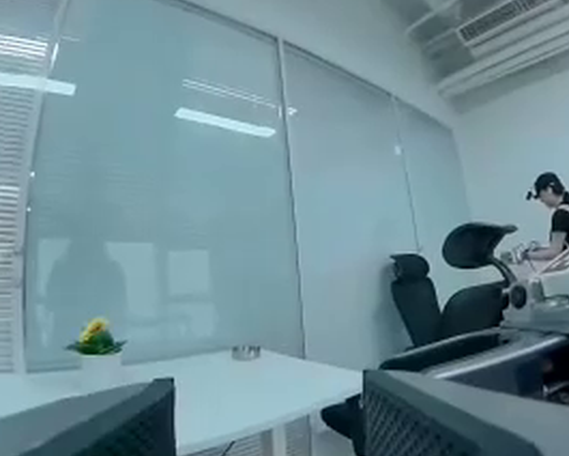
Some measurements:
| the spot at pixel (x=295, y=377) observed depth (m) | 0.85 |
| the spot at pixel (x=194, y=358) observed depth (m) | 1.05 |
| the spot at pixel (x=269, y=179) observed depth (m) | 1.42 |
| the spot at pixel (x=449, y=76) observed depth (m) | 2.75 |
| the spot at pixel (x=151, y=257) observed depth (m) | 1.06 |
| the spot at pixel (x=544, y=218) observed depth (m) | 2.37 |
